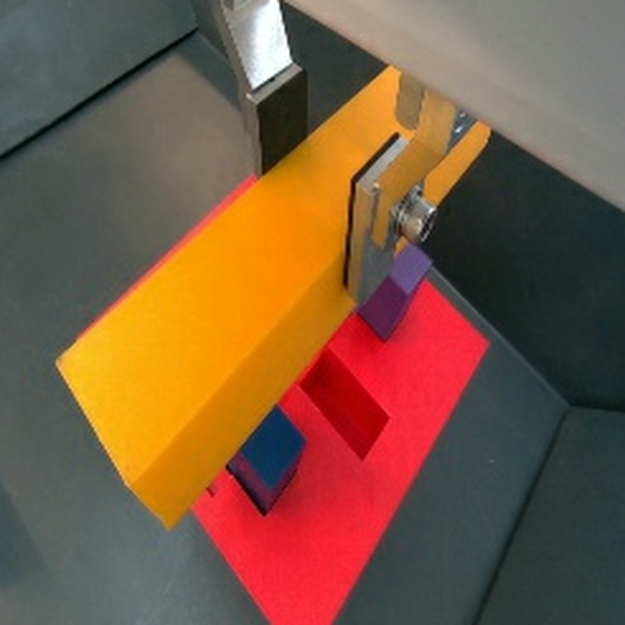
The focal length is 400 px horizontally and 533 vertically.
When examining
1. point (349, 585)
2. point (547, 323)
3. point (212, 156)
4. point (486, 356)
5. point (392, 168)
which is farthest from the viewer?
point (212, 156)

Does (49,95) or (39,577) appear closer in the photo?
(39,577)

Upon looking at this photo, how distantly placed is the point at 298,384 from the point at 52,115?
354mm

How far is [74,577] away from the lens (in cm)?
27.5

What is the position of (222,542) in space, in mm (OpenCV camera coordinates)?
(-57, 109, 248)

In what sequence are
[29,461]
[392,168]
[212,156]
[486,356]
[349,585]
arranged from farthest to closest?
[212,156] > [486,356] > [29,461] > [349,585] > [392,168]

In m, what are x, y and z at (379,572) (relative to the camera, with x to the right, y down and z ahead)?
(0.052, 0.152, 0.306)

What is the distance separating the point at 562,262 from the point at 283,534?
10.63 inches

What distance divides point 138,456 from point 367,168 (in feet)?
0.271

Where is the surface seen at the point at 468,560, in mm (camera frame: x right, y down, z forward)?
(125, 149, 318)

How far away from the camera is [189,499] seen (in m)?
0.116

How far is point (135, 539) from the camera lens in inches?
11.40

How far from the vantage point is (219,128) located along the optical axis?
1.483 feet

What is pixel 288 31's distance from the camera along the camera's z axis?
415 mm

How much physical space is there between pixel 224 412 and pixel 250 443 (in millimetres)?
115

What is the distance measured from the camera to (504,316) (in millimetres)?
388

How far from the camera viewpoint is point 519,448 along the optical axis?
0.360 meters

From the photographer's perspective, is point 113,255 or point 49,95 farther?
point 49,95

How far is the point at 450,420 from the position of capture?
36.0cm

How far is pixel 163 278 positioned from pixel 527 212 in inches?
12.02

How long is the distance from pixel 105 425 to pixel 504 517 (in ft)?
1.107

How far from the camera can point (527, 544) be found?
0.315 meters

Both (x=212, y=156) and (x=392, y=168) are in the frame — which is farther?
(x=212, y=156)
